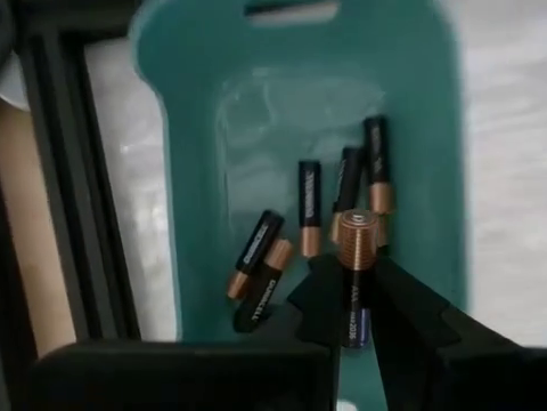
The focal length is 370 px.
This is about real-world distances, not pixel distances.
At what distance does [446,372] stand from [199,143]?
13.7cm

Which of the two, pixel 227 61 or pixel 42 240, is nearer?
pixel 227 61

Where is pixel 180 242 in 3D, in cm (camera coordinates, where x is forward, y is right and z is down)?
(14.7, -3.6, 1.4)

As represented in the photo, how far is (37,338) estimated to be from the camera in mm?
190

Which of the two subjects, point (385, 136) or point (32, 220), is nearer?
point (385, 136)

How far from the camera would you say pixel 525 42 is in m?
0.167

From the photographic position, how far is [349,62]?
164 millimetres

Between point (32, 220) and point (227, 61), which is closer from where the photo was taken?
point (227, 61)

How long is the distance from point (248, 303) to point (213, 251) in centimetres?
2.8

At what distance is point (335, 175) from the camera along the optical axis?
0.568ft

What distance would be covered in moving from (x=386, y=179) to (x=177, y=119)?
0.292 feet

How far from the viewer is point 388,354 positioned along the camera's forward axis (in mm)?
80

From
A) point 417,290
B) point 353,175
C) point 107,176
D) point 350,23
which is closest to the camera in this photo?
point 417,290

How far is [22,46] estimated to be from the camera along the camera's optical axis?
168mm

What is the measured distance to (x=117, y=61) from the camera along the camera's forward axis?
184 mm

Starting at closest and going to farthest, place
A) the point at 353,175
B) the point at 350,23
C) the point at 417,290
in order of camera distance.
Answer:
the point at 417,290 < the point at 350,23 < the point at 353,175

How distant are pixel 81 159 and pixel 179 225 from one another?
60mm

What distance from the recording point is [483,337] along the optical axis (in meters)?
0.057

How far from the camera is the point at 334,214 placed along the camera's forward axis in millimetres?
167

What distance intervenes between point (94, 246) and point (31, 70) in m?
0.080

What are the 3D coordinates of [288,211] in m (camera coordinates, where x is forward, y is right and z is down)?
(0.177, 0.008, 0.003)

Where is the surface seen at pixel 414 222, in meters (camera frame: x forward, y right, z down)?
(0.151, 0.059, 0.007)

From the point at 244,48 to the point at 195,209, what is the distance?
71 millimetres
